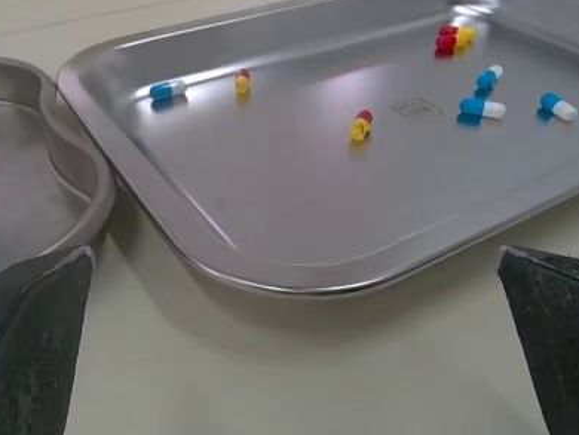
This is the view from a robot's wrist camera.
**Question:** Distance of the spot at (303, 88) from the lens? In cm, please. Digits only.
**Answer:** 30.5

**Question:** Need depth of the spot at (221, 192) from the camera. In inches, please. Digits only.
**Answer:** 9.0

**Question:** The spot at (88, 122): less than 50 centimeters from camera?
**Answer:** yes

